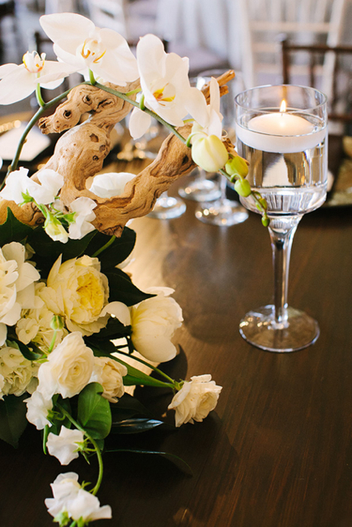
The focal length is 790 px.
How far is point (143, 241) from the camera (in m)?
1.199
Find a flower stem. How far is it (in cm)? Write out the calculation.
Location: (145, 109)
Endpoints: (96, 82), (185, 140)
Apparent size = sqrt((185 - 96)^2 + (140 - 82)^2) = 106 px
True size: about 10.3 cm
Depth = focal length * true size / apparent size = 790 * 10.3 / 106 = 76.8 cm
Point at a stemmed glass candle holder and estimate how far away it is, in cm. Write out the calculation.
Location: (287, 193)
Endpoints: (279, 349), (284, 85)
Apparent size = sqrt((284 - 279)^2 + (349 - 85)^2) = 264 px
True size: about 29.1 cm
Depth = focal length * true size / apparent size = 790 * 29.1 / 264 = 87.1 cm
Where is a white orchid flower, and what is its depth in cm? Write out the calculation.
Location: (164, 87)
Endpoints: (153, 34), (173, 125)
Apparent size = sqrt((173 - 153)^2 + (125 - 34)^2) = 93 px
True size: about 8.4 cm
Depth = focal length * true size / apparent size = 790 * 8.4 / 93 = 71.4 cm
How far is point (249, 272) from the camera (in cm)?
110.0
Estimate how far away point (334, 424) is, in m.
0.828
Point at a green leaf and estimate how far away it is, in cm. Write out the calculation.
Location: (164, 454)
Endpoints: (109, 449), (191, 468)
Apparent size = sqrt((191 - 109)^2 + (468 - 449)^2) = 84 px
True size: about 8.5 cm
Depth = focal length * true size / apparent size = 790 * 8.5 / 84 = 79.9 cm
